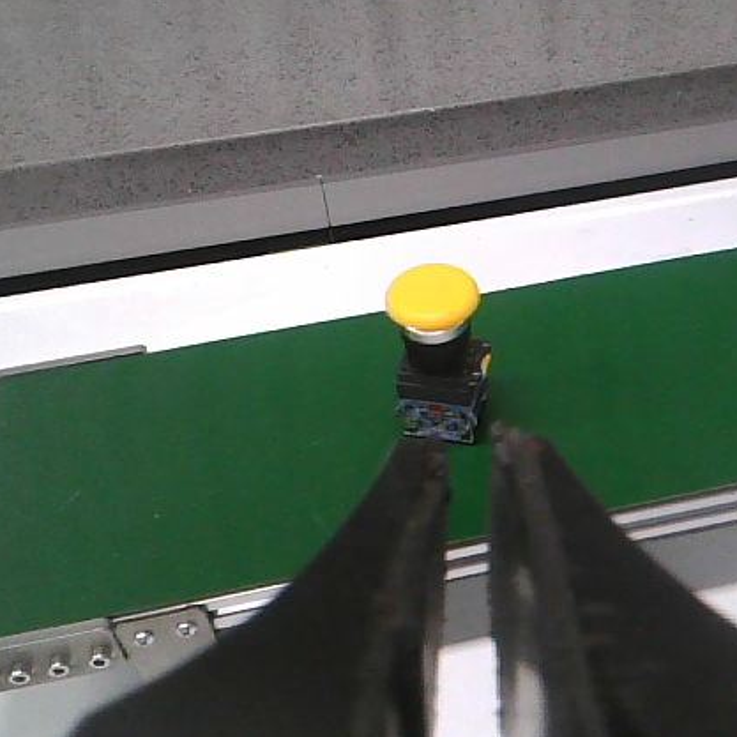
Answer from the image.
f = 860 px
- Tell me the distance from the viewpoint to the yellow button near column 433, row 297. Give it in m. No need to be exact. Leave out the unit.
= 0.34
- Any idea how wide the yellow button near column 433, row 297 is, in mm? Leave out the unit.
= 36
